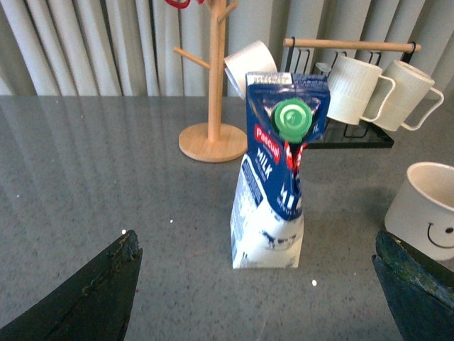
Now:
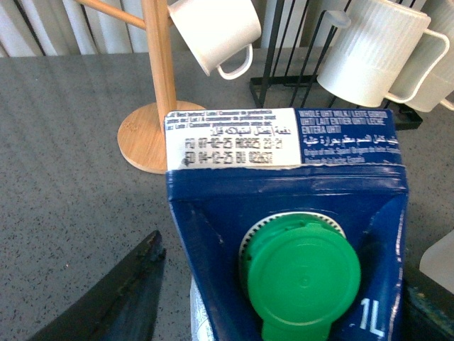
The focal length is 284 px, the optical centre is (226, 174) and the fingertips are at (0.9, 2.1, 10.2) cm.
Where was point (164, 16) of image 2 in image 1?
[221, 62]
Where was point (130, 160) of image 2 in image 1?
[187, 152]
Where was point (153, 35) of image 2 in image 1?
[214, 73]
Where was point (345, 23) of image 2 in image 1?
[327, 69]
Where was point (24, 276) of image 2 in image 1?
[124, 207]
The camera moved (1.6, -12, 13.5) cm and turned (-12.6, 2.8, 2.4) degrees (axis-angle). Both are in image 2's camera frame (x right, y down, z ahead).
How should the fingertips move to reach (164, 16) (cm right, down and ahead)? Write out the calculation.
Match in image 1: (221, 62)
Lens distortion: small
With the camera's turn undone = (221, 62) rotated by (12.6, -2.8, -2.4) degrees = (199, -18)
Parallax in x = 199 - 164 = 35 px
Pixels from centre = 199 - 226 = -27 px
Depth = (focal length * move right - pixels from centre * move ahead) / parallax = (284 * 1.6 - (-27) * 13.5) / 35 = (454.4 - (-364.5)) / 35 = 818.9 / 35 = 23.4 cm
Right of the camera ~ -5.2 cm
Down from the camera ~ -13.2 cm
Offset = (right, down, depth) - fingertips = (-5.2, -13.2, 23.4) - (0.9, 2.1, 10.2) = (-6.1, -15.3, 13.2) cm
Is that point where the fingertips would close? no
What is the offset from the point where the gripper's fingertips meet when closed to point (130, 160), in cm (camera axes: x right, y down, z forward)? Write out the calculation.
Match in image 1: (187, 152)
Lens distortion: small
With the camera's turn undone = (187, 152) rotated by (12.6, -2.8, -2.4) degrees = (168, 89)
Parallax in y = 89 - 160 = -71 px
Pixels from centre = 89 - 174 = -85 px
Depth = (focal length * move down - pixels from centre * move ahead) / parallax = (284 * (-12) - (-85) * 13.5) / (-71) = (-3408 - (-1147.5)) / (-71) = -2260.5 / (-71) = 31.8 cm
Right of the camera ~ -10.9 cm
Down from the camera ~ -1.7 cm
Offset = (right, down, depth) - fingertips = (-10.9, -1.7, 31.8) - (0.9, 2.1, 10.2) = (-11.8, -3.8, 21.6) cm
Is that point where the fingertips would close? no
